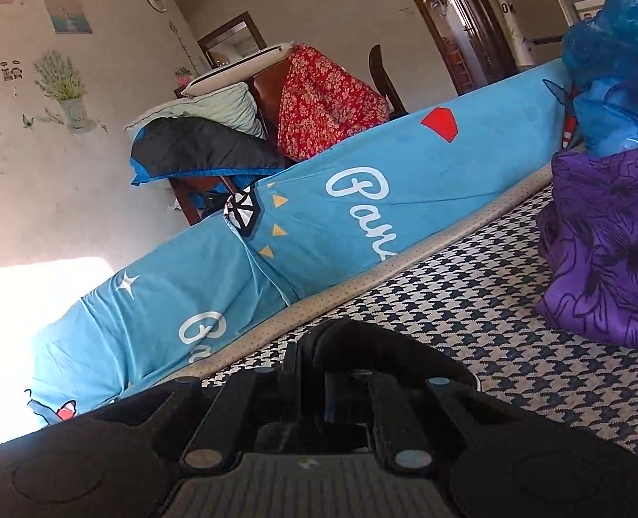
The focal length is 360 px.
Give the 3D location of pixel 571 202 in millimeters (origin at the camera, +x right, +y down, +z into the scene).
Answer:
(238, -55, 272)

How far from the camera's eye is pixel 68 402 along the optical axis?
466mm

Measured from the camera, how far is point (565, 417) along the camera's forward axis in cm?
20.1

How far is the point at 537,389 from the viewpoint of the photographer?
23.6 cm

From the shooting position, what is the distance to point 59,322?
1.529ft

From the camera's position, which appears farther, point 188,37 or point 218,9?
point 218,9

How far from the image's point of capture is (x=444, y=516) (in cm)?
4.0

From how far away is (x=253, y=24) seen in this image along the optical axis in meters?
3.203

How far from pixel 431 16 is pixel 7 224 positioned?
4.244m

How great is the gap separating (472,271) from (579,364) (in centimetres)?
18.5

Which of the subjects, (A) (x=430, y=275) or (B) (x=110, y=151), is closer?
(A) (x=430, y=275)

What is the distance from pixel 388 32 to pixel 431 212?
3.649 m

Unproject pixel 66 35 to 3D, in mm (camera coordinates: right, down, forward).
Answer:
(-1207, -1104, 1146)

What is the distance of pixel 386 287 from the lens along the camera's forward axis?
450mm

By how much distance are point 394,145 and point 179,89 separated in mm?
2054

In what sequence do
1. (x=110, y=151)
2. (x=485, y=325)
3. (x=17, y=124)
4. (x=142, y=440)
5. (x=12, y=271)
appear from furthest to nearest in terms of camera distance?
(x=110, y=151) → (x=17, y=124) → (x=12, y=271) → (x=485, y=325) → (x=142, y=440)

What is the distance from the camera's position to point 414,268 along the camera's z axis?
1.502 feet

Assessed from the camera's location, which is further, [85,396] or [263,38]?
[263,38]

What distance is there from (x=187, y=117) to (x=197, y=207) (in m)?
0.416

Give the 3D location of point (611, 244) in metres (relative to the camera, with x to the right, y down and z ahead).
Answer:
(0.254, -0.015, 0.231)

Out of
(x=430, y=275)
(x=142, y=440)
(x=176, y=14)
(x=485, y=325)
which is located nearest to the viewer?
(x=142, y=440)

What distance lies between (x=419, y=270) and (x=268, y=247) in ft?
0.665

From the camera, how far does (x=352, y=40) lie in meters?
3.264
